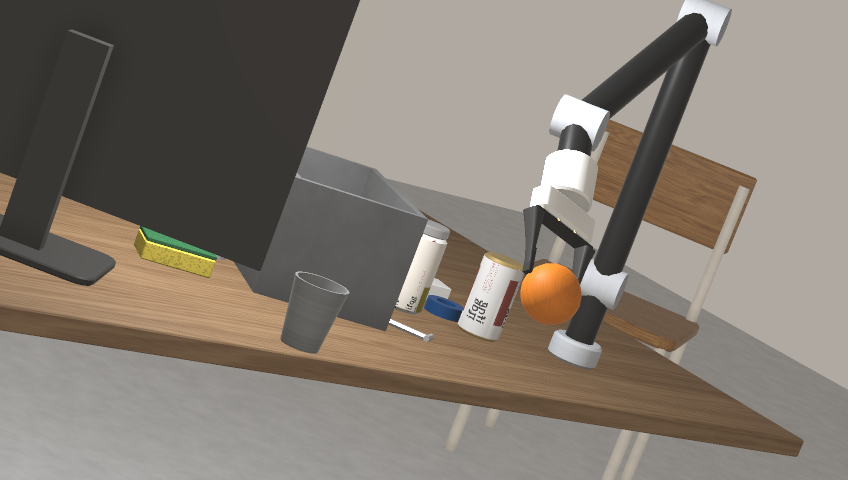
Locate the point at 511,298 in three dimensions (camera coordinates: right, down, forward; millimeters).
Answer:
(130, 87, 2991)

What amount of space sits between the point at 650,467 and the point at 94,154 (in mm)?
3160

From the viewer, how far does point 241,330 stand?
2.52m

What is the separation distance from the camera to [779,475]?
588.2 cm

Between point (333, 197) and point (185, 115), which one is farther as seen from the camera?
point (333, 197)

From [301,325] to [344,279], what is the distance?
263 mm

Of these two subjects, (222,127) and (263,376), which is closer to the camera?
(222,127)

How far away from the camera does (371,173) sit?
119.54 inches

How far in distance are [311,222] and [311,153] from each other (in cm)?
29.6

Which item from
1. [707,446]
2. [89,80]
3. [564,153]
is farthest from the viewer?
[707,446]

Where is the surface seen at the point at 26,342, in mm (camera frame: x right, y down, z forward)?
(-873, 225, 4407)

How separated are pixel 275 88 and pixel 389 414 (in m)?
2.55

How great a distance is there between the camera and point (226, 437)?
4275mm

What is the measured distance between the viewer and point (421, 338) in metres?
2.85

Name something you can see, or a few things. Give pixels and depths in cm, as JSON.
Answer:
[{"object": "sponge", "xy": [173, 253], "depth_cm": 270.1}]

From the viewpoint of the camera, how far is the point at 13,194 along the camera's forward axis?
2.48 metres

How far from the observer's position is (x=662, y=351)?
4.66m

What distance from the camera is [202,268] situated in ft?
8.92
